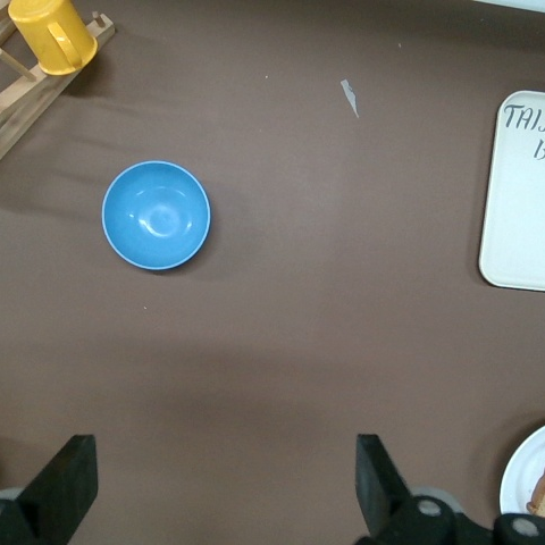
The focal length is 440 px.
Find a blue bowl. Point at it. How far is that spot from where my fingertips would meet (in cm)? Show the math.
Where the fingertips would meet: pixel (228, 443), depth ~ 16.4 cm
Blue bowl: pixel (157, 215), depth ~ 58.1 cm
Forward = object depth - fingertip depth = 58.1 - 16.4 = 41.7 cm
Right of the fingertips ~ -12.0 cm
Down from the fingertips ~ -14.5 cm
Straight-line distance = sqrt(forward**2 + right**2 + down**2) = sqrt(41.7**2 + (-12.0)**2 + (-14.5)**2) = 45.8 cm
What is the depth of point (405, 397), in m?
0.610
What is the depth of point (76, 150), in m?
0.588
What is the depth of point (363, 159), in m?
0.592
